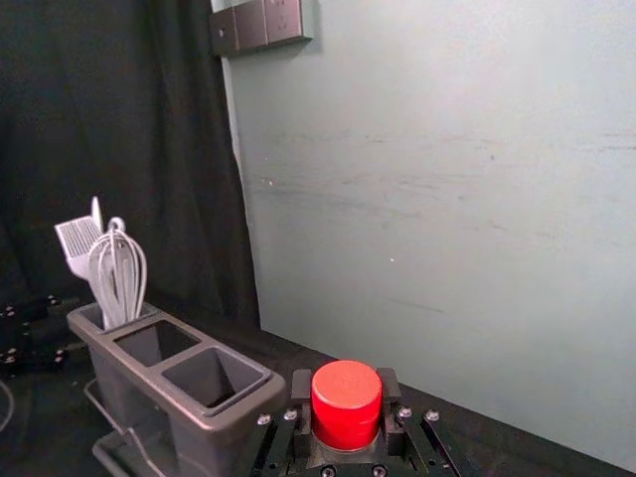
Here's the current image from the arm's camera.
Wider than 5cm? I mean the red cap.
no

